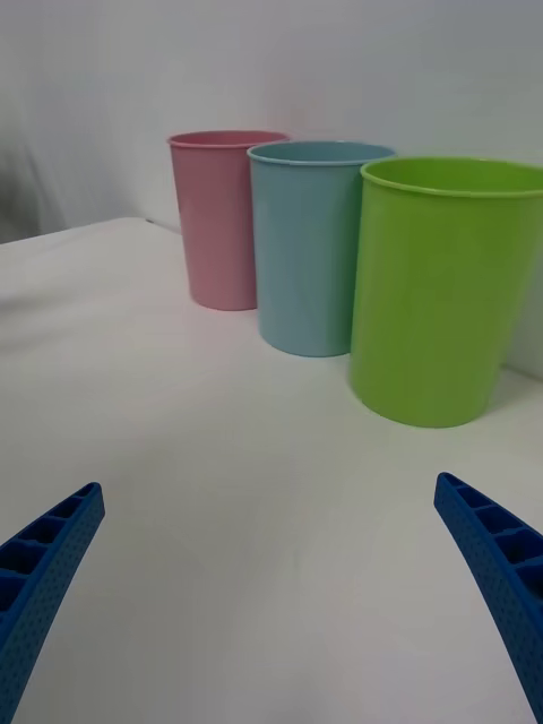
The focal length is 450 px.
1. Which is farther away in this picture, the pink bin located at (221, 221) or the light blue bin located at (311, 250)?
I think the pink bin.
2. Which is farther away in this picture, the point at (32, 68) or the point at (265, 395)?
I think the point at (32, 68).
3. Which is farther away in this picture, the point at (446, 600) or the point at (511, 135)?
I think the point at (511, 135).
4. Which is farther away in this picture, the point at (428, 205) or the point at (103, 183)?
I think the point at (103, 183).
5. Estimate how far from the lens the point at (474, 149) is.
About 18.0 inches.
